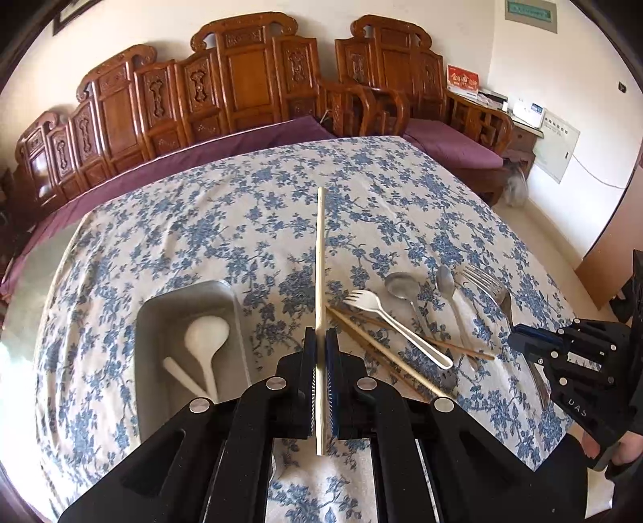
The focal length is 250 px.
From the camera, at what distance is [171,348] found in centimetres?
24.7

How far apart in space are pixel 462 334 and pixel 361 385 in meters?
0.242

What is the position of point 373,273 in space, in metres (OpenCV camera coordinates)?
(0.068, 0.000, 0.319)

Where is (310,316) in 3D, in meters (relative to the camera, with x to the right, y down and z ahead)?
(-0.013, 0.049, 0.281)

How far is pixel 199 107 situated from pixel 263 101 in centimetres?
31.9

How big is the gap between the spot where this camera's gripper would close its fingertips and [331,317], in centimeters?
15.1

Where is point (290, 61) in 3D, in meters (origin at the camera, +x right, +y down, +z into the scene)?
(-0.149, -1.032, 0.869)

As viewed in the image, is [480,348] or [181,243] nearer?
[480,348]

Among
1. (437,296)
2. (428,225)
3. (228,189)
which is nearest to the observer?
(437,296)

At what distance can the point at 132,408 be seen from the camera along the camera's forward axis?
0.640 ft

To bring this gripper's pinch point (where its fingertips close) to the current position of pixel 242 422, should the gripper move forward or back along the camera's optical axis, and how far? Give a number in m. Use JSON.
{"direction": "back", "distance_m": 0.070}

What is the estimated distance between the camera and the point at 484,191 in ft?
3.181

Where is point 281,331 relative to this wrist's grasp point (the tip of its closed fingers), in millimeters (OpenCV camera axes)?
(-44, 30, 138)

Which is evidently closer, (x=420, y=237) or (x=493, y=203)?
(x=420, y=237)

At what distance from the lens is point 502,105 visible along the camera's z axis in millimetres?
1040

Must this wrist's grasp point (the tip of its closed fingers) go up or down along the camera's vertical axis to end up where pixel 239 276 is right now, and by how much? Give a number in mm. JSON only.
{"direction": "up", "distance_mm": 31}

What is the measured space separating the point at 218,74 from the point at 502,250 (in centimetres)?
129.7

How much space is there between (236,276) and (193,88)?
3.718 ft

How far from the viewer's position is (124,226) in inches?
15.95

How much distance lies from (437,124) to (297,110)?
0.777 m

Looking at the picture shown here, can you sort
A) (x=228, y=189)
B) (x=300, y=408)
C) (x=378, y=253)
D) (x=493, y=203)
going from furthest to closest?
(x=493, y=203)
(x=228, y=189)
(x=378, y=253)
(x=300, y=408)

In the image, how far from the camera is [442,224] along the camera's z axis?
0.386 metres

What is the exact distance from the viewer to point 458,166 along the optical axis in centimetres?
81.8

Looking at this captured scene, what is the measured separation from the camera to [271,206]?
0.413m

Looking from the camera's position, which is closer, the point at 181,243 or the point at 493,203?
the point at 181,243

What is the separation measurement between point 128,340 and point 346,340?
0.950ft

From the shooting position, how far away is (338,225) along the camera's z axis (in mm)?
379
